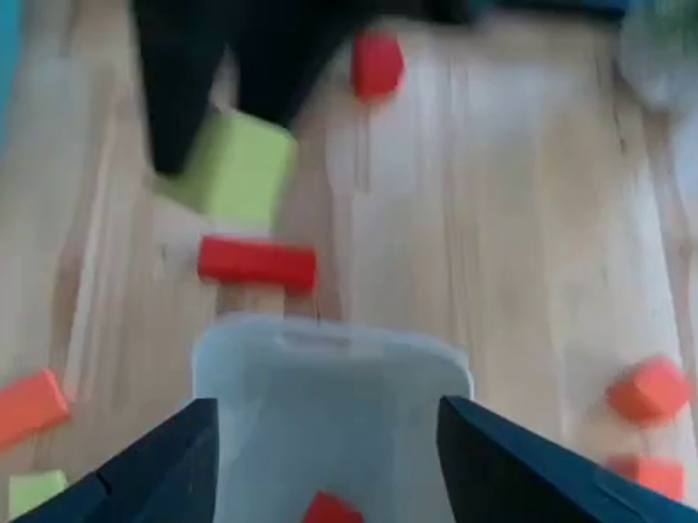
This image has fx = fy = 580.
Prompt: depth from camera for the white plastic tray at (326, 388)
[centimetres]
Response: 35.3 centimetres or so.

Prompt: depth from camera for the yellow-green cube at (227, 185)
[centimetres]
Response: 17.1 centimetres or so.

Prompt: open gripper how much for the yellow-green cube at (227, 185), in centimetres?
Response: Probably around 2.9 centimetres.

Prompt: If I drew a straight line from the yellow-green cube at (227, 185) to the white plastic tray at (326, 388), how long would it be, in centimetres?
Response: Somewhere around 20.4 centimetres.

